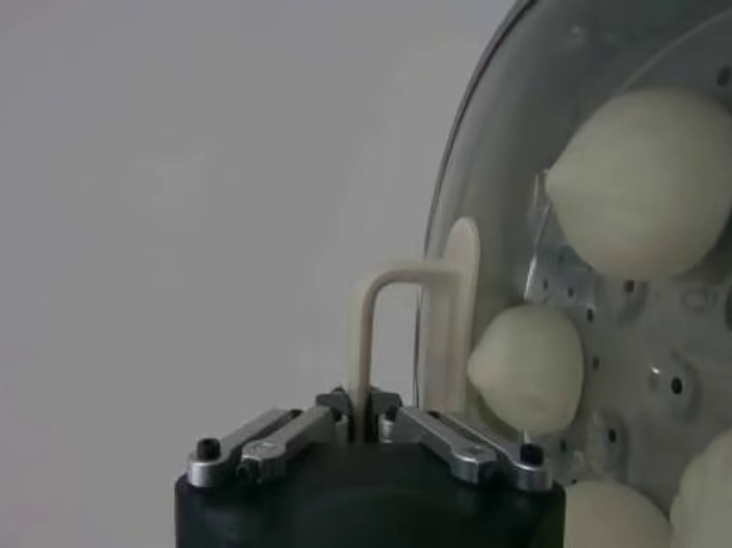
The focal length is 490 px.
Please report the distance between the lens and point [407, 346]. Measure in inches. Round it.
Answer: roughly 21in
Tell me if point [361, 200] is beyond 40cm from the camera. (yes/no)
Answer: yes
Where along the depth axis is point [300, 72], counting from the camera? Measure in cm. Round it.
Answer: roughly 48cm
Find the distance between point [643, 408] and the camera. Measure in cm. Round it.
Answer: roughly 23cm
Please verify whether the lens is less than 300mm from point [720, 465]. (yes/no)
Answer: yes
